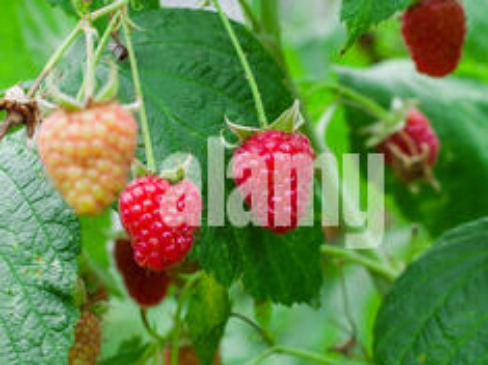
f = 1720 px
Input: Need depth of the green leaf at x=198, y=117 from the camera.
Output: ~363 mm.
